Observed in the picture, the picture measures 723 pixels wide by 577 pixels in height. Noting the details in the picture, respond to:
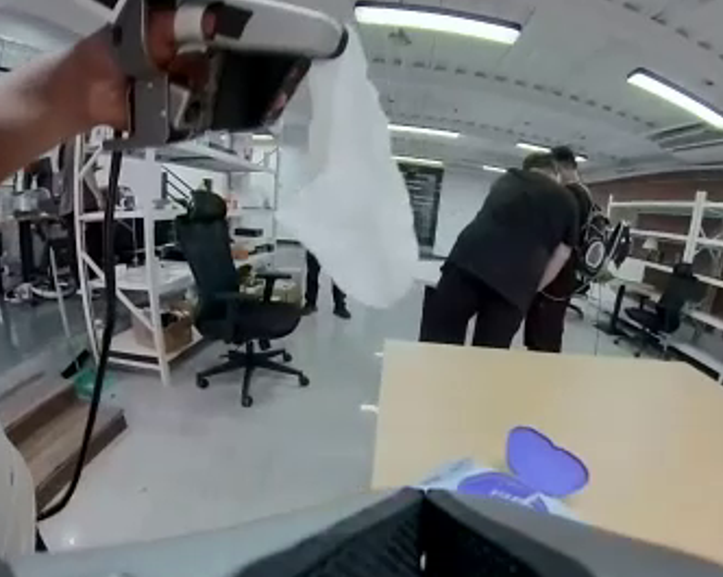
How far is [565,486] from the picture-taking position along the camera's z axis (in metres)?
0.284

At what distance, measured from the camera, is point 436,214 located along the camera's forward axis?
543.7cm

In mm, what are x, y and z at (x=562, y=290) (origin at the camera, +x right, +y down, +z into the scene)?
(1203, -8, 1734)

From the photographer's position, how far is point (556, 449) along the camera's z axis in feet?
1.113

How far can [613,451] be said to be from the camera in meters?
0.392

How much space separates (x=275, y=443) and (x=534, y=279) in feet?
5.004

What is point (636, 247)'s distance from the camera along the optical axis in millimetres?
4056

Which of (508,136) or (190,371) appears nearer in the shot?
(190,371)

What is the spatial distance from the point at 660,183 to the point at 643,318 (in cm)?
286.7

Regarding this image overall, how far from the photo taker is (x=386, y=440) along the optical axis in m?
0.455

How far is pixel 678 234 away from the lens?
11.244 feet

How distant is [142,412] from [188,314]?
70.8 cm

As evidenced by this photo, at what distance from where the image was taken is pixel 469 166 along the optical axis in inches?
205.77

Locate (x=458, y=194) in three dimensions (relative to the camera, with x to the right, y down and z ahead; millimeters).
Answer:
(1592, -1613, 5311)

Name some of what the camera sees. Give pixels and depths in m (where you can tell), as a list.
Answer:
- pack (475, 480): 0.308 m
- wipe (349, 197)

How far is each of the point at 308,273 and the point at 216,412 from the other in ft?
6.974

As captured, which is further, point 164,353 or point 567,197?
point 164,353

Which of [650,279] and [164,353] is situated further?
[650,279]
